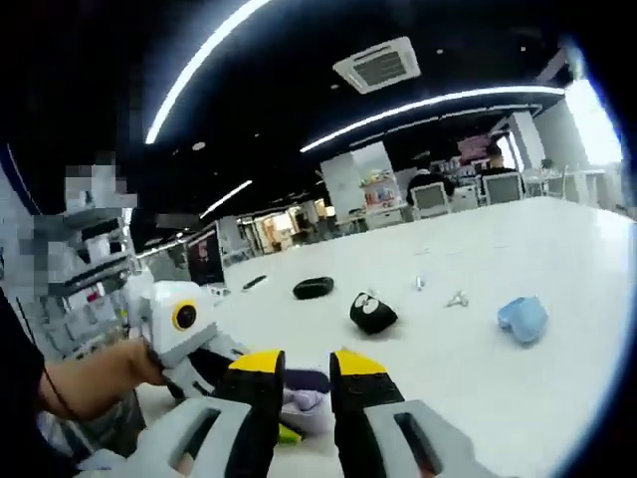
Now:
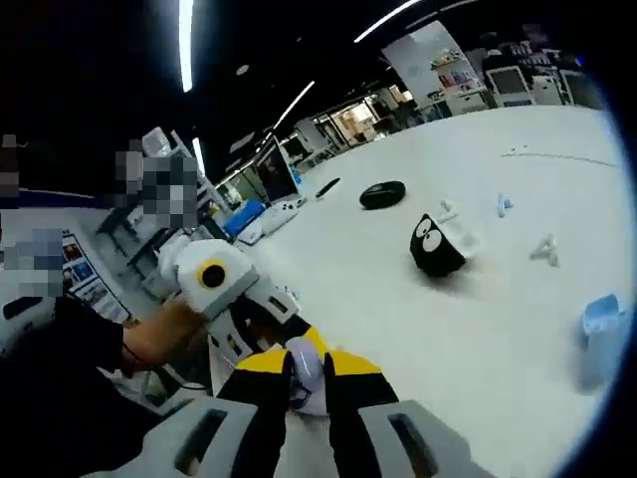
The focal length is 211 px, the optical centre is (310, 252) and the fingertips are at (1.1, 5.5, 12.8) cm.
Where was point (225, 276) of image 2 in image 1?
[196, 319]
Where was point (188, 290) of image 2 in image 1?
[159, 326]
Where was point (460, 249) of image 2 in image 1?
[393, 309]
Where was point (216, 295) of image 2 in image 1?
[184, 337]
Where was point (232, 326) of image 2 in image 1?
[195, 373]
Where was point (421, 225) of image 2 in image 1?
[359, 299]
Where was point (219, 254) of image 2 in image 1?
[194, 295]
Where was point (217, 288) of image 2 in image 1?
[187, 330]
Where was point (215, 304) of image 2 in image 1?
[180, 347]
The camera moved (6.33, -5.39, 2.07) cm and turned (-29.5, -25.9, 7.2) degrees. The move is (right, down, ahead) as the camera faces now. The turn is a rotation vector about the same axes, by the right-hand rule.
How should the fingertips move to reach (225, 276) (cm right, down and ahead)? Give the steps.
In image 1: (196, 319)
Lens distortion: noticeable, but triangulation still works here
Corrected for the turn = (196, 319) rotated by (29.5, 25.9, -7.2) degrees = (305, 211)
Shift in x = 305 - 225 = 80 px
Pixels from centre = 305 - 310 = -5 px
Depth = (focal length × move right - pixels from centre × move ahead) / shift = (211 × 6.33 - (-5) × 2.07) / 80 = (1335.63 - (-10.35)) / 80 = 1345.98 / 80 = 16.8 cm
Right of the camera ≈ -7.3 cm
Down from the camera ≈ 2.1 cm
From the fingertips = (right, down, depth) - fingertips = (-7.3, 2.1, 16.8) - (1.1, 5.5, 12.8) = (-8.4, -3.4, 4.0) cm
Between the fingers? no
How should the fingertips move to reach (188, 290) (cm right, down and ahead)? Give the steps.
In image 1: (159, 326)
Lens distortion: noticeable, but triangulation still works here
Corrected for the turn = (159, 326) rotated by (29.5, 25.9, -7.2) degrees = (281, 219)
Shift in x = 281 - 188 = 93 px
Pixels from centre = 281 - 310 = -29 px
Depth = (focal length × move right - pixels from centre × move ahead) / shift = (211 × 6.33 - (-29) × 2.07) / 93 = (1335.63 - (-60.03)) / 93 = 1395.66 / 93 = 15.0 cm
Right of the camera ≈ -9.9 cm
Down from the camera ≈ 3.1 cm
From the fingertips = (right, down, depth) - fingertips = (-9.9, 3.1, 15.0) - (1.1, 5.5, 12.8) = (-11.0, -2.4, 2.2) cm
Between the fingers? no
